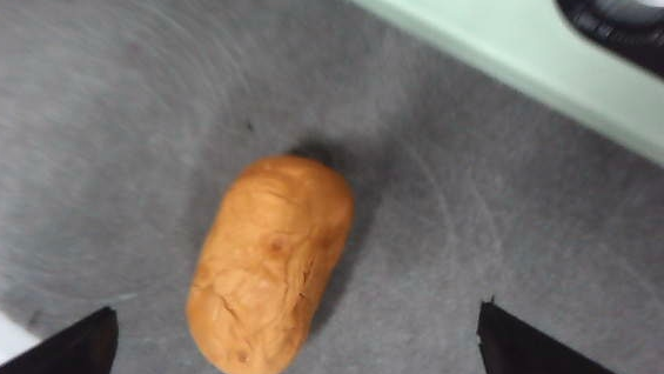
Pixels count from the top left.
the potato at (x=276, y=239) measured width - 5 cm.
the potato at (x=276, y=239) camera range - 19 cm.
